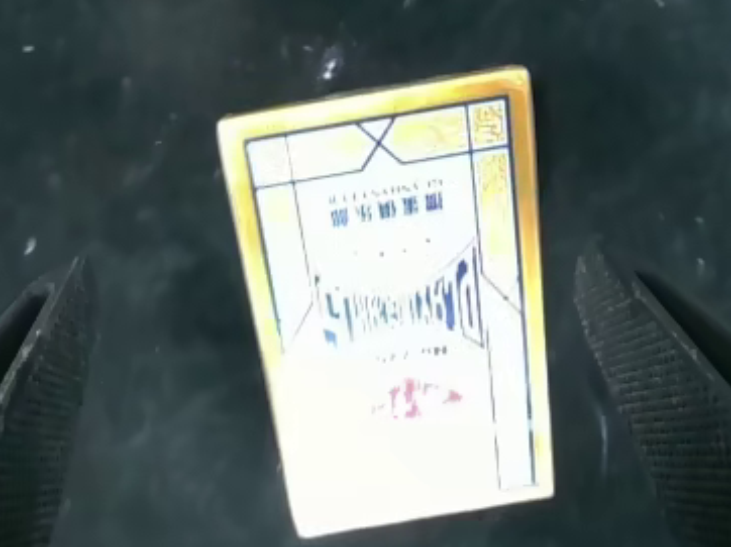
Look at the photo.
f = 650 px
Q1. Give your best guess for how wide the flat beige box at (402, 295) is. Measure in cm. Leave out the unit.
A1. 6.2

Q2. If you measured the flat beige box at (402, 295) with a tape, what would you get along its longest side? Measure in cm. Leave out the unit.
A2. 9.7

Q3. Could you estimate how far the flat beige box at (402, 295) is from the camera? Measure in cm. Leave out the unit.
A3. 13.8

